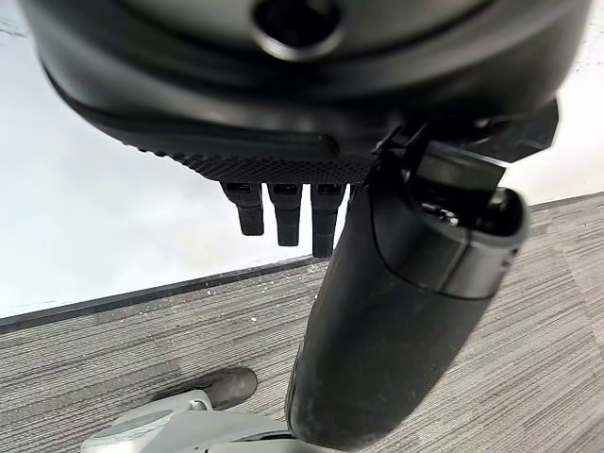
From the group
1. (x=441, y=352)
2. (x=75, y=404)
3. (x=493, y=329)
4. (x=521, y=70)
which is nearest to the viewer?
(x=521, y=70)

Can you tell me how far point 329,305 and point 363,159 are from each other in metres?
0.040

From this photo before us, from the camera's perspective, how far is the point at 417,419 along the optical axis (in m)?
0.644

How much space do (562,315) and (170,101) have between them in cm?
120.3

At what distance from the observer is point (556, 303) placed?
909 millimetres

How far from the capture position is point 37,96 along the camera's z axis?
15.4 centimetres

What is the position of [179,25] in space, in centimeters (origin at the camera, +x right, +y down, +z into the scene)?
(-1.9, -2.9, 3.9)

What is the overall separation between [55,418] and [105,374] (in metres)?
0.092

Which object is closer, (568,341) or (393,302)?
(393,302)

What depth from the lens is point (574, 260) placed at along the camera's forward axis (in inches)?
39.65

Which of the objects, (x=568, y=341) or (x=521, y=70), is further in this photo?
(x=568, y=341)

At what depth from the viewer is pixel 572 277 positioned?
97.5 cm

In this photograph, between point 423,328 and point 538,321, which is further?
point 538,321

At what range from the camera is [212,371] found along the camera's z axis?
540mm

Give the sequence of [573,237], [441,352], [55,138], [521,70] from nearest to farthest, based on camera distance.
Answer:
1. [521,70]
2. [441,352]
3. [55,138]
4. [573,237]

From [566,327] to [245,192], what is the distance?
1160 millimetres

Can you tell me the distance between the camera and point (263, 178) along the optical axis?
0.302ft

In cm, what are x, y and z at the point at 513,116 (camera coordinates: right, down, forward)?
(3.6, -2.2, 5.2)

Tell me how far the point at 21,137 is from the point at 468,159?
0.242 metres

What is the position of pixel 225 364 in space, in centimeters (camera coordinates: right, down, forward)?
(-17.4, 24.2, 54.9)

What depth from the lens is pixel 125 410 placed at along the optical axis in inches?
19.21

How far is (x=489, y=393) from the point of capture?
728 mm

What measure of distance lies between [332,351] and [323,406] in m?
0.021
